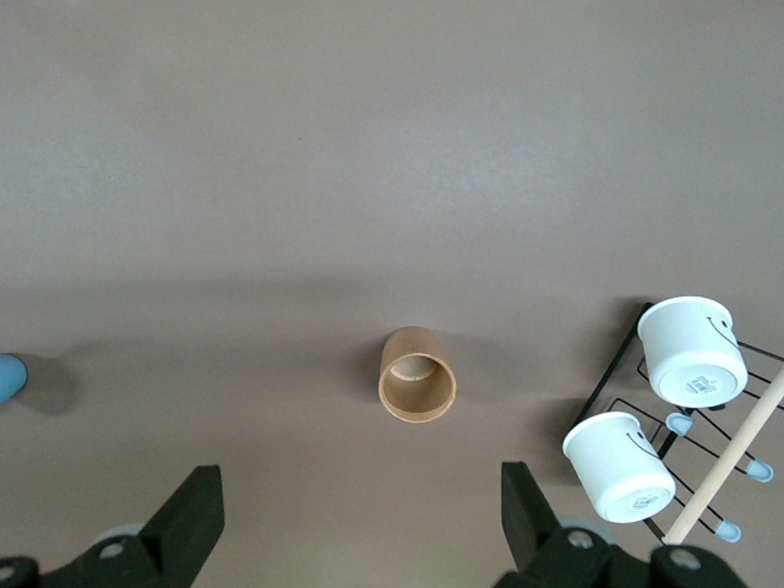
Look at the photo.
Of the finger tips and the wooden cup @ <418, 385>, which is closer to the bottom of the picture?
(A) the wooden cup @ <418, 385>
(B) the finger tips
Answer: (B) the finger tips
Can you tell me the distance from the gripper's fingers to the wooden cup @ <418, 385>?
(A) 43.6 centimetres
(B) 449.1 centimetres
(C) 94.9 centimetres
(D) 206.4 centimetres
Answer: (A) 43.6 centimetres
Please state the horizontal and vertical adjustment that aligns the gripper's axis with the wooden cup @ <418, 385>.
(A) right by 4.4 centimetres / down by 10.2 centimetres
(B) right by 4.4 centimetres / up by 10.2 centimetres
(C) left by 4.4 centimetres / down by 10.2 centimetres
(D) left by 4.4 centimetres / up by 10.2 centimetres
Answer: (A) right by 4.4 centimetres / down by 10.2 centimetres
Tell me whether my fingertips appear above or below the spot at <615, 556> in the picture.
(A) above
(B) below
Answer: (A) above
